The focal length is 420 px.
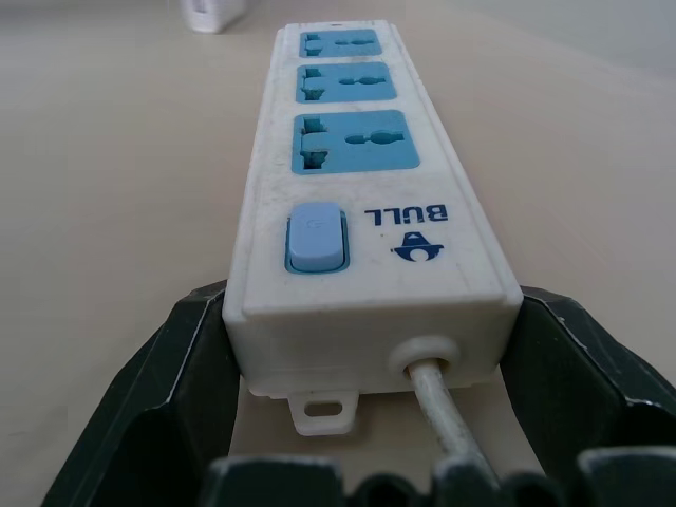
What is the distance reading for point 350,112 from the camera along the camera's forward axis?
131mm

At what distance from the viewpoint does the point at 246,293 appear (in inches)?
3.04

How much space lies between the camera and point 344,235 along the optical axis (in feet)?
0.29

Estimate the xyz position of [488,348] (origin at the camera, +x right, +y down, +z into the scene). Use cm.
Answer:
(3.1, 1.9, 8.3)

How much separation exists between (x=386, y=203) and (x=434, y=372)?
1.52 inches

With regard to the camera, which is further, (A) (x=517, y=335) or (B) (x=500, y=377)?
(B) (x=500, y=377)

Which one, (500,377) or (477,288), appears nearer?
(477,288)

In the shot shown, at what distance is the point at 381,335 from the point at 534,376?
0.03m

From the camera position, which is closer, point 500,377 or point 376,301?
point 376,301

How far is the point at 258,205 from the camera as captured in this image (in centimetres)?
9.6

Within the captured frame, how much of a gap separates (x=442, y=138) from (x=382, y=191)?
3.2 centimetres

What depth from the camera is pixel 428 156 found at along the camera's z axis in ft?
0.36

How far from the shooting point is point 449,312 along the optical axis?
3.01 inches

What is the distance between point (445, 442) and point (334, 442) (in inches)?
1.47

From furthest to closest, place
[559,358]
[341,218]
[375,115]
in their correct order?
1. [375,115]
2. [341,218]
3. [559,358]

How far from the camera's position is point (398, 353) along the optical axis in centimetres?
8.2

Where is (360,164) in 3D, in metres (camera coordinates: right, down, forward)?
(0.007, -0.023, 0.109)

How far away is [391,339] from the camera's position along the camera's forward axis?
0.08m

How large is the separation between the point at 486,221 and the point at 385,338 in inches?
1.35

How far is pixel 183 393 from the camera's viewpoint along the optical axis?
0.06 m

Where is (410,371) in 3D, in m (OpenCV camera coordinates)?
(0.015, 0.024, 0.083)

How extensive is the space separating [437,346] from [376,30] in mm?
165

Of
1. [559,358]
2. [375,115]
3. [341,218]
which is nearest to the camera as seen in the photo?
[559,358]
